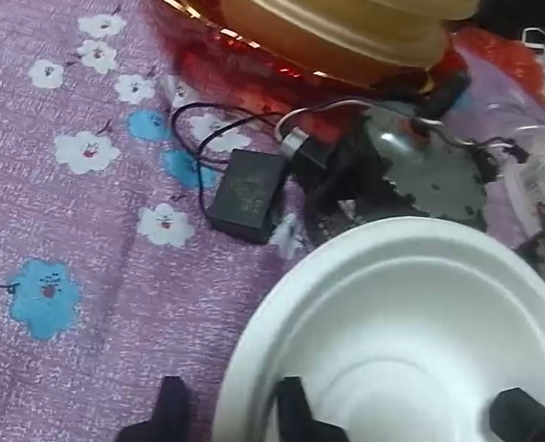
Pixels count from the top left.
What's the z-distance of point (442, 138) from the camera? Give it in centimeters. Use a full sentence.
The depth of point (442, 138) is 15.4 cm.

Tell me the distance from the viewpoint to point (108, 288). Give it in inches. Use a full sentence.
In this image, the depth of point (108, 288) is roughly 5.3 in.

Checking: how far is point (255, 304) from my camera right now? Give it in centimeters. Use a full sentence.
From where the picture was taken, point (255, 304) is about 15.1 cm away.

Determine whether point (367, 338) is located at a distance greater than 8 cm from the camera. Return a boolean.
true

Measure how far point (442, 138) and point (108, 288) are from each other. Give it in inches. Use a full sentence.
The distance from point (442, 138) to point (108, 288) is 5.2 in.

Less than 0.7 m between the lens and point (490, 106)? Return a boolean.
true

